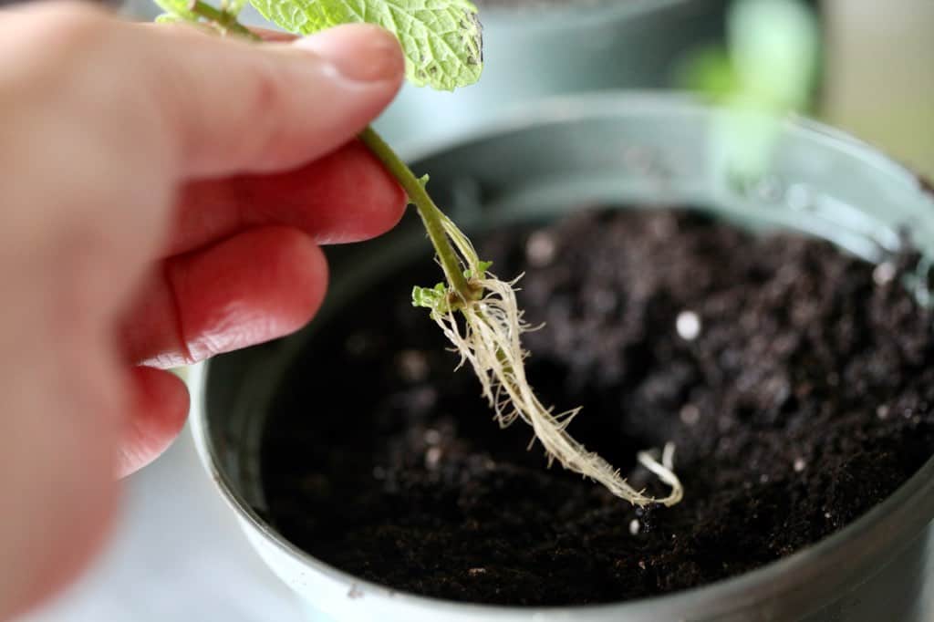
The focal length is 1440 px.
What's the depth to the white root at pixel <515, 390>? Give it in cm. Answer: Depth: 28.9 cm.
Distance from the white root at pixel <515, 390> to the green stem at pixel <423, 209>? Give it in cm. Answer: About 5.3 cm, straight-line.
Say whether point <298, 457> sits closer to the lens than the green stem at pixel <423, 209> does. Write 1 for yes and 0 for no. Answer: 0
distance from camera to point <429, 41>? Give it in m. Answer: 0.254 m from the camera.
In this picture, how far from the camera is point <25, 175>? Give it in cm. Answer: Depth: 19.6 cm.
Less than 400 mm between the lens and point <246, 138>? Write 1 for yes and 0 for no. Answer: 1
